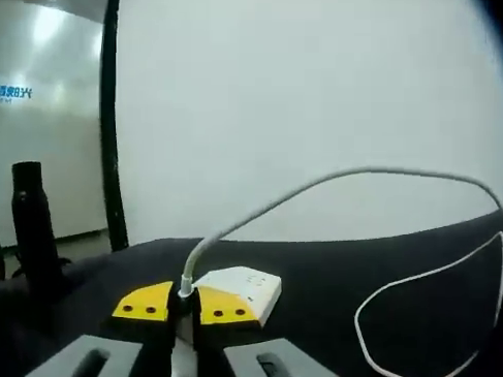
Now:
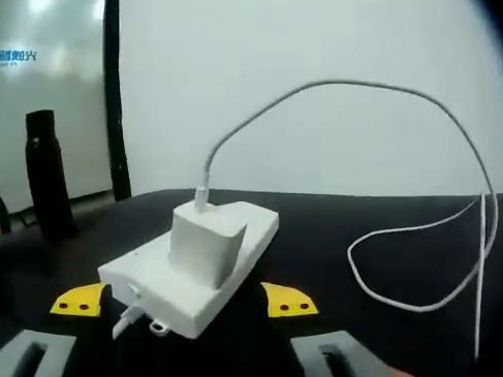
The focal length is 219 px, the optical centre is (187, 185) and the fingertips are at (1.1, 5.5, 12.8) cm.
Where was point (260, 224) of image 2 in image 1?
[260, 296]
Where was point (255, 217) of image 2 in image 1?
[253, 288]
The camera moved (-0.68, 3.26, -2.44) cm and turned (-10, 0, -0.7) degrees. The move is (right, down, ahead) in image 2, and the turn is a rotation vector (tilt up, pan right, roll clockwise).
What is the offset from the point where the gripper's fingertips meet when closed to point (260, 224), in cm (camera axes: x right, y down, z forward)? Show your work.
Match in image 1: (260, 296)
Lens distortion: too large to triangulate
Depth ≈ 23.2 cm
Right of the camera ≈ 8.2 cm
Down from the camera ≈ 4.4 cm
Offset = (right, down, depth) - fingertips = (8.2, 4.4, 23.2) - (1.1, 5.5, 12.8) = (7.1, -1.1, 10.4) cm
Between the fingers? no
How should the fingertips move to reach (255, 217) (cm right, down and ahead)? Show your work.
Match in image 1: (253, 288)
Lens distortion: too large to triangulate
Depth ≈ 25.0 cm
Right of the camera ≈ 8.1 cm
Down from the camera ≈ 3.8 cm
Offset = (right, down, depth) - fingertips = (8.1, 3.8, 25.0) - (1.1, 5.5, 12.8) = (7.0, -1.7, 12.2) cm
Between the fingers? no
